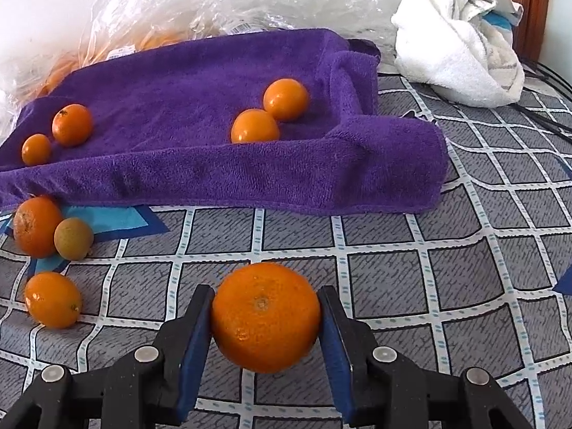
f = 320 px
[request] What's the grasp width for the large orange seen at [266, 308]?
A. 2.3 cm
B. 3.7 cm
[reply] B.
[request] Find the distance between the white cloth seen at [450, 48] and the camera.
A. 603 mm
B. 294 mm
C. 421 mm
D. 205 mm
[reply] D.
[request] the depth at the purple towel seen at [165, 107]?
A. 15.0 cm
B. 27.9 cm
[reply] B.
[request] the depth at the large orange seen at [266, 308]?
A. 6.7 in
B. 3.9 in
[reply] B.
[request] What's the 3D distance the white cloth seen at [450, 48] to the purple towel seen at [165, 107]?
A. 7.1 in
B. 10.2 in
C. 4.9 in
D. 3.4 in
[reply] B.
